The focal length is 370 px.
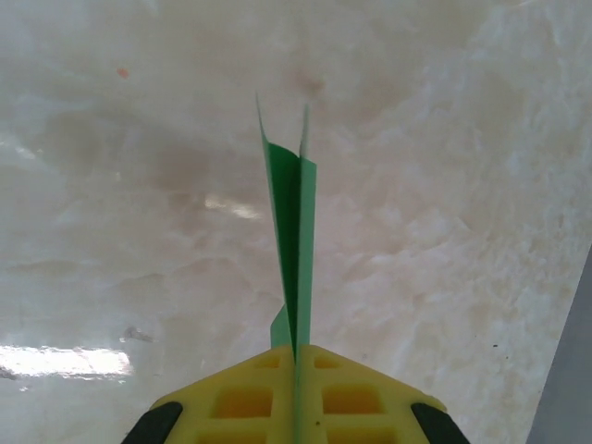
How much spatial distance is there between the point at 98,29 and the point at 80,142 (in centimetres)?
4.6

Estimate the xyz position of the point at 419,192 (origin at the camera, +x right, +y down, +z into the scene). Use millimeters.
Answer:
(86, -23, 253)

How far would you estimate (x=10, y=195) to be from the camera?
0.459 feet

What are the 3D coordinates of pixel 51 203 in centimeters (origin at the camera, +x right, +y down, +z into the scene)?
(-10.0, -0.9, 14.7)

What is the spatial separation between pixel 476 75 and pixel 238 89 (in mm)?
184

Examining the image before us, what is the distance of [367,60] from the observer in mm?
210

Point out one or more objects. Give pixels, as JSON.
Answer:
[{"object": "paper plane", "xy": [292, 240]}]

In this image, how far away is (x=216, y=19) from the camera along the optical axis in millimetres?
165

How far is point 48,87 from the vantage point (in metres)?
0.139

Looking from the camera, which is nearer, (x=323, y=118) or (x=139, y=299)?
(x=139, y=299)

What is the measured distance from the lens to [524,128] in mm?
302

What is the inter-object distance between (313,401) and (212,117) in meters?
0.143

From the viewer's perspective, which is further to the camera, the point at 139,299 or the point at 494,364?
the point at 494,364

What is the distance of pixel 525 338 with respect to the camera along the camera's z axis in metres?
0.378

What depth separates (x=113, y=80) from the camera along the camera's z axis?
14.9cm

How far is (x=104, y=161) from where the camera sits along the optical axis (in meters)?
0.154

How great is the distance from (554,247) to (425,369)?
0.654ft

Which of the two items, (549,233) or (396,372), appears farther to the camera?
(549,233)
